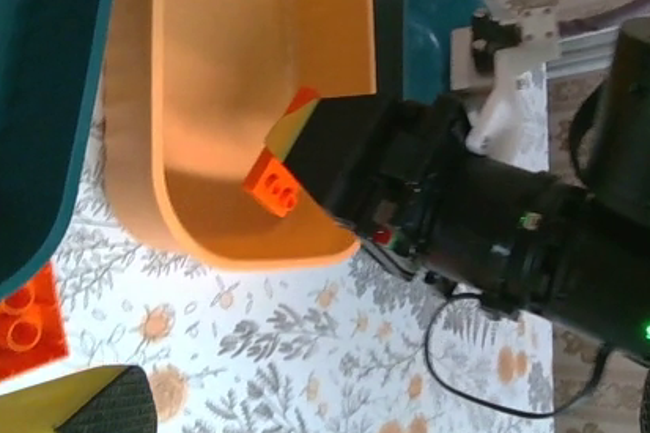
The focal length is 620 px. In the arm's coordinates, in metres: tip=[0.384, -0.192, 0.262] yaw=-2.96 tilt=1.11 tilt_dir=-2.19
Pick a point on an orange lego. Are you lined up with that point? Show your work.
Orange lego: at (18, 336)
Going straight down, the gripper lands: left of the image
Error right in the image ≈ 0.045 m
Error up in the image ≈ 0.002 m
Image right, in the arm's axes = (cos(yaw), sin(yaw)) = (cos(-2.96), sin(-2.96)) = (-0.984, -0.181)
Image up, in the arm's axes = (-sin(yaw), cos(yaw)) = (0.181, -0.984)
Move = error right · image right + error up · image up = 0.045 · (-0.984, -0.181) + 0.002 · (0.181, -0.984) = (-0.044, -0.010) m
New position = tip + move = (0.384, -0.192) + (-0.044, -0.010) = (0.340, -0.202) m
Length of the move = √((-0.044)² + (-0.010)²) = 0.045 m
Lined up (within 0.02 m)? 0.045 ≥ 0.02, so no
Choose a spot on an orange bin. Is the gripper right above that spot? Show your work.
Orange bin: at (244, 0)
Going straight down, the gripper lands: left of the image
Error right in the image ≈ 0.164 m
Error up in the image ≈ 0.209 m
Image right, in the arm's axes = (cos(yaw), sin(yaw)) = (cos(-2.96), sin(-2.96)) = (-0.984, -0.181)
Image up, in the arm's axes = (-sin(yaw), cos(yaw)) = (0.181, -0.984)
Move = error right · image right + error up · image up = 0.164 · (-0.984, -0.181) + 0.209 · (0.181, -0.984) = (-0.124, -0.235) m
New position = tip + move = (0.384, -0.192) + (-0.124, -0.235) = (0.260, -0.427) m
Length of the move = √((-0.124)² + (-0.235)²) = 0.266 m
Lined up (within 0.02 m)? 0.266 ≥ 0.02, so no
